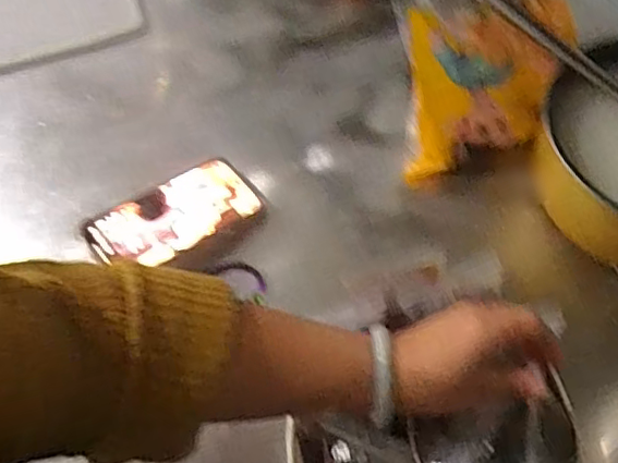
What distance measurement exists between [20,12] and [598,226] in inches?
33.17

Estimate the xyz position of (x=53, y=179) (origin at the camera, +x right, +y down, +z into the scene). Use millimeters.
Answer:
(-271, -62, 709)

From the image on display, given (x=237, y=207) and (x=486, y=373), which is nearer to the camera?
(x=486, y=373)

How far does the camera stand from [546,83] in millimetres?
585

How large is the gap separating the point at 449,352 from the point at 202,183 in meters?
0.331

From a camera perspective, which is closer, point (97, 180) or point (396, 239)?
point (396, 239)

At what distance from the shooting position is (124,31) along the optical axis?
79.3 cm

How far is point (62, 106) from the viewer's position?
733 millimetres

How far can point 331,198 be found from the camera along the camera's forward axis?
0.668 m

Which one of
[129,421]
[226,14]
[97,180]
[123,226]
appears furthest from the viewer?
[226,14]

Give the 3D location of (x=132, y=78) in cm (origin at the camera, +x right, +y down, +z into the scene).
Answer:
(-20.7, -18.4, 75.1)

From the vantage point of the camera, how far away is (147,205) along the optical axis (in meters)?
0.627

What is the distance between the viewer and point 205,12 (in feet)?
2.613

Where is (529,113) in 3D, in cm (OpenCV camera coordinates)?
(22.2, -12.0, 60.6)

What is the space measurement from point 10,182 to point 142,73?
184 mm

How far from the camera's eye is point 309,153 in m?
0.697

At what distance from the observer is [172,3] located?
2.698 ft

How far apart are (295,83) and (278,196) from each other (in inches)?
7.08

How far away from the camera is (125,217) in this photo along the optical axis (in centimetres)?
61.2

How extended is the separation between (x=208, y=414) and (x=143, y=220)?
0.875 ft

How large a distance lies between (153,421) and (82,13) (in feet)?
2.247

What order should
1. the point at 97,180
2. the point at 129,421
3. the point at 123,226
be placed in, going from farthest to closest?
1. the point at 97,180
2. the point at 123,226
3. the point at 129,421

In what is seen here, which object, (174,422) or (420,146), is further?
(420,146)
